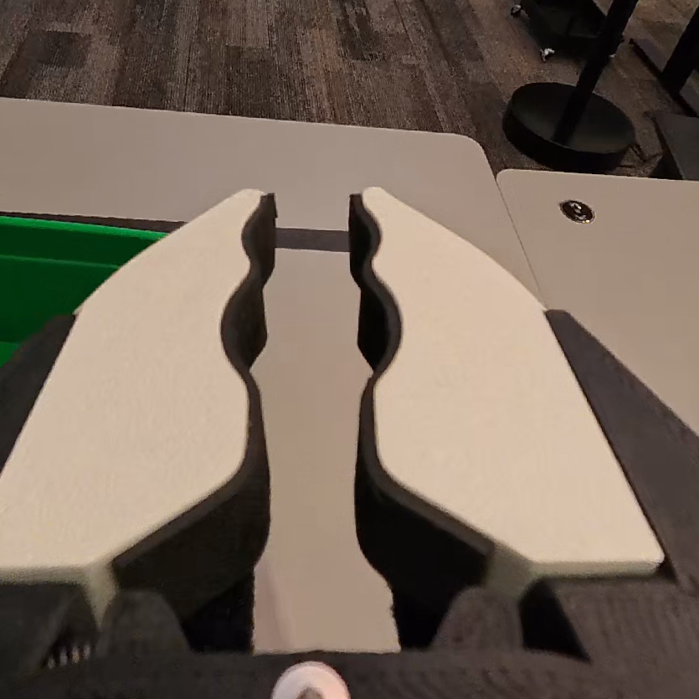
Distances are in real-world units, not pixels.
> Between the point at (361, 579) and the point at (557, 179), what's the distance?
49.3 cm
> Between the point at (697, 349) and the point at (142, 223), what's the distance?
47.7 cm
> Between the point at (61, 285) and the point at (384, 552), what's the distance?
37.5 cm
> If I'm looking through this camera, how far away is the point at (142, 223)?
52.4 cm
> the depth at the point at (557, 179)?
71.4 cm
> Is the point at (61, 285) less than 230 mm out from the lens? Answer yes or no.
no
